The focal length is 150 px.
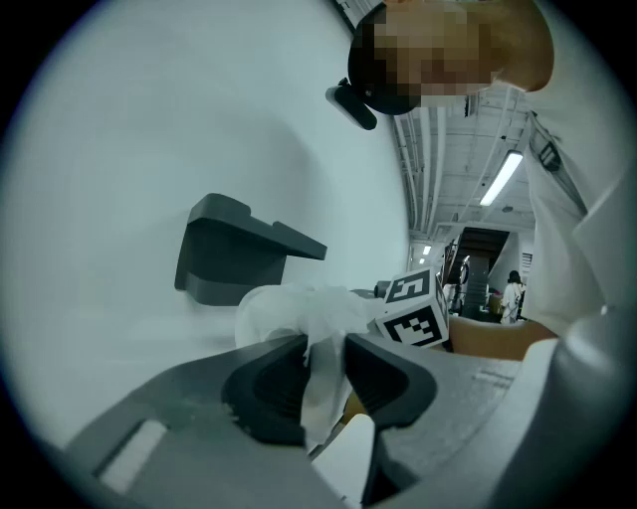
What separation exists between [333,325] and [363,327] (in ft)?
0.088

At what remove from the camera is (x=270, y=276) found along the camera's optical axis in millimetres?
257

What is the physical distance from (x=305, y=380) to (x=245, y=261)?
0.182 metres

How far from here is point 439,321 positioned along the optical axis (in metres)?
0.119

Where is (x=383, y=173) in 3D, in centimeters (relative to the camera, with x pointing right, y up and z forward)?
(43.4, 57.1, 90.2)

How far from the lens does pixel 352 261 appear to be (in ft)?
1.850

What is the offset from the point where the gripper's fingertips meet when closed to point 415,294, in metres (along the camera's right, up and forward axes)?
(0.092, 0.014, 0.029)

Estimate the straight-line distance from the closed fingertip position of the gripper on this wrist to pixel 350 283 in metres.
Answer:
0.478

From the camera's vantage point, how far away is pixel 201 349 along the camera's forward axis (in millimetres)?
162

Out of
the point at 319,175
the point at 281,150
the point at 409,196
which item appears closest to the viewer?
the point at 281,150

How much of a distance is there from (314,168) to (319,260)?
0.738 ft

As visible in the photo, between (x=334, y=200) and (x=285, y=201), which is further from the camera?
(x=334, y=200)

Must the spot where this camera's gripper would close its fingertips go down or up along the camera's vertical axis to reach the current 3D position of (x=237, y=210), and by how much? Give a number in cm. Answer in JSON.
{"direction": "up", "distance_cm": 9.2}

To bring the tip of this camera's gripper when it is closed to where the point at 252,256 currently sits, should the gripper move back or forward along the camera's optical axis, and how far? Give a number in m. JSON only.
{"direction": "forward", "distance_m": 0.114}

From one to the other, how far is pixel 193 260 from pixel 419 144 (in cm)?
236.5

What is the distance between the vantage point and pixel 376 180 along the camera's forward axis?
75.8cm

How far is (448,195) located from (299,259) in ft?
10.232

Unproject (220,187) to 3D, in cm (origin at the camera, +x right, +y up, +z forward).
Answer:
(-12.9, 9.1, 16.5)

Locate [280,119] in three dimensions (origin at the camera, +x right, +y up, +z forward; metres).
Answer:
(-0.073, 0.253, 0.214)

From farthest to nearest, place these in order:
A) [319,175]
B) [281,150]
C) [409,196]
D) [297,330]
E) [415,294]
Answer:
[409,196], [319,175], [281,150], [415,294], [297,330]

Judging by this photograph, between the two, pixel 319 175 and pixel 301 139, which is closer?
pixel 301 139

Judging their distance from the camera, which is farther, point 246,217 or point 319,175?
point 319,175

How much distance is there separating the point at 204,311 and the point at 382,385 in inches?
8.42

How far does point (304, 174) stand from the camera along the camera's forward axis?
29.3 cm

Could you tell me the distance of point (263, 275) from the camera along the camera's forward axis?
245mm

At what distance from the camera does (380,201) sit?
84.3cm

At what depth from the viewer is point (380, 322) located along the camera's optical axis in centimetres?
14.1
